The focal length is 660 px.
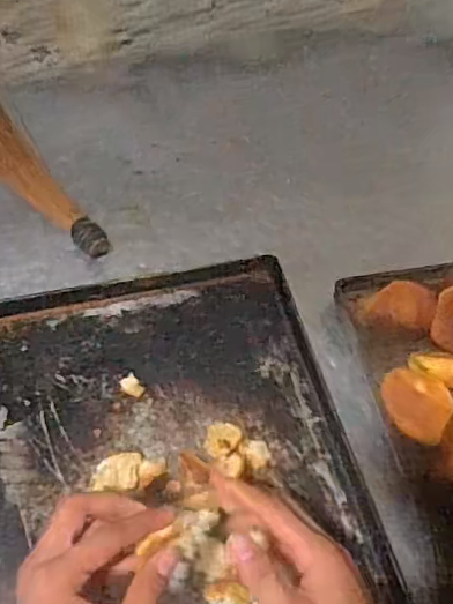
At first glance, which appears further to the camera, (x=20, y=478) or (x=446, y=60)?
(x=446, y=60)

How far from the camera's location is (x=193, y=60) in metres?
0.888

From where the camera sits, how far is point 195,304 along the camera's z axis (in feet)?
2.349

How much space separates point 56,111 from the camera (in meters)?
0.847

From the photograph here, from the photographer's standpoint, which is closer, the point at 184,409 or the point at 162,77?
the point at 184,409

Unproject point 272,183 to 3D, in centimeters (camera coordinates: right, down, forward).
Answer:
(5.4, -14.6, 81.3)

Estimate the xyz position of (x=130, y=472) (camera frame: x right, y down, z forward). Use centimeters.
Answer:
(-9.1, 15.9, 60.4)

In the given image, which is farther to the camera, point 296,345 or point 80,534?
point 296,345

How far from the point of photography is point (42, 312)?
2.280 ft

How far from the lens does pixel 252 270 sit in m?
0.730

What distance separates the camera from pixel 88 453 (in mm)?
626

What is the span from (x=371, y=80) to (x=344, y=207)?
21.1 cm

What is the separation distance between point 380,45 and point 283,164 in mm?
277

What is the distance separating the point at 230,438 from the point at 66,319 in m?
0.218

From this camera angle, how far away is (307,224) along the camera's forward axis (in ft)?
2.605

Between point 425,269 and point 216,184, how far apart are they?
10.14 inches

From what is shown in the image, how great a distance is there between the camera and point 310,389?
67.9 cm

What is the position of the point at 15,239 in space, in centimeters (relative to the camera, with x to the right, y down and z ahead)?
(-24.7, -7.3, 74.2)

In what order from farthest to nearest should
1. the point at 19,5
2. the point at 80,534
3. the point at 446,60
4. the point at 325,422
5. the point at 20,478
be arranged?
1. the point at 446,60
2. the point at 19,5
3. the point at 325,422
4. the point at 20,478
5. the point at 80,534

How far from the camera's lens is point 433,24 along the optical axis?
3.282 feet

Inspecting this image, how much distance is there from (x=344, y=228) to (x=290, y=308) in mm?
150

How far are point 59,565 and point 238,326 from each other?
362 millimetres

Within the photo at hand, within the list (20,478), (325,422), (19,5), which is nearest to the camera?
(20,478)
